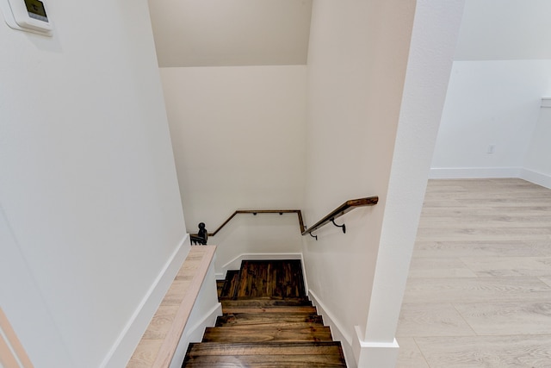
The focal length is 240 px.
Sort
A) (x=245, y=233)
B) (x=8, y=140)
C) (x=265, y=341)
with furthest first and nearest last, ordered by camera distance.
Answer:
(x=245, y=233)
(x=265, y=341)
(x=8, y=140)

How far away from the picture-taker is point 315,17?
2.13 m

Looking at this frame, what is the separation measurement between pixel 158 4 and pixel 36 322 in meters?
2.66

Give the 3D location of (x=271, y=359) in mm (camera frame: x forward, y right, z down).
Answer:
(1276, -21, 946)

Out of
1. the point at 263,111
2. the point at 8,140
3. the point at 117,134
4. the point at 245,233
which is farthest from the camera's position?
the point at 245,233

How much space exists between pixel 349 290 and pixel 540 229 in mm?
2120

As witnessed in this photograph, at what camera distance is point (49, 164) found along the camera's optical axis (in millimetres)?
732

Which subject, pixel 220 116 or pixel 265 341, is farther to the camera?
pixel 220 116

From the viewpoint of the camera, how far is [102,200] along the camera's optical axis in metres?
0.95

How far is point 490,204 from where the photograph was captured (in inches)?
102

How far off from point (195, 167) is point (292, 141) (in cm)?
141

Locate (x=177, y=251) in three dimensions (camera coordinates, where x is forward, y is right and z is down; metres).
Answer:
(1.67, -0.69, 0.47)

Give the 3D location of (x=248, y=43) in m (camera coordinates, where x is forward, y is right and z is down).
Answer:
(2.59, -0.30, -1.53)

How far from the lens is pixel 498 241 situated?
1.96 m

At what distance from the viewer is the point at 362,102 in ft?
3.38

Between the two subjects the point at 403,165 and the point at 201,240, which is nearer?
the point at 403,165

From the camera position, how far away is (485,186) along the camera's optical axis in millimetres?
3064

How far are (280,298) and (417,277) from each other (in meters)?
1.64

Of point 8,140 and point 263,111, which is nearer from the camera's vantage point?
point 8,140

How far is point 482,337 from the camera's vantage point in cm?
123

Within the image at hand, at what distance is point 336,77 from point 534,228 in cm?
229

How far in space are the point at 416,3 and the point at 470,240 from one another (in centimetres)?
207

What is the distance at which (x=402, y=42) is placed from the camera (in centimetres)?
71
